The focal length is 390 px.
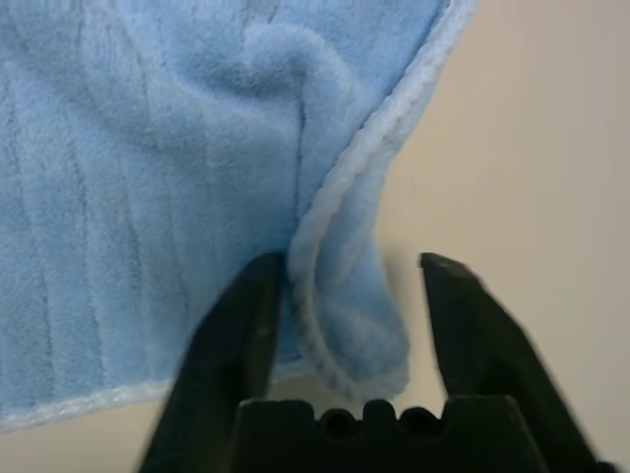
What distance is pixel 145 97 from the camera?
0.360ft

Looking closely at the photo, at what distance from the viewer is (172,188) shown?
117 mm

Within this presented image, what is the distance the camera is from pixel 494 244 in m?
0.18

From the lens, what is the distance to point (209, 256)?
0.410 feet

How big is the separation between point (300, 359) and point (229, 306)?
0.05 m

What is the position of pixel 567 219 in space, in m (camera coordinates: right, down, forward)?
(0.130, -0.008, 0.194)

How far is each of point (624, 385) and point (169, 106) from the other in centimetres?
31.1

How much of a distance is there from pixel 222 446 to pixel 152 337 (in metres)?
0.07

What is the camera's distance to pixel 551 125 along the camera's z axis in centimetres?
17.7

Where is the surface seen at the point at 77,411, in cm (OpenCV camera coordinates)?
(-7.4, 5.6, 12.0)

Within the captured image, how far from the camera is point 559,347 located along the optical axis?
0.21m

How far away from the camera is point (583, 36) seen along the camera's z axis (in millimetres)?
173

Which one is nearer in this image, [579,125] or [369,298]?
[369,298]

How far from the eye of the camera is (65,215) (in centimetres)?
10.8

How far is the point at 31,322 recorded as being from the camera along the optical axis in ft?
0.36

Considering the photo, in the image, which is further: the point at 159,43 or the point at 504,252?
the point at 504,252

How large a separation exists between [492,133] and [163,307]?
0.482 feet

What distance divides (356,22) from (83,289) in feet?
0.39

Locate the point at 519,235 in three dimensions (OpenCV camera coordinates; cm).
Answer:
(9.9, 0.0, 18.3)

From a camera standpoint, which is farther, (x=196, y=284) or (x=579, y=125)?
(x=579, y=125)
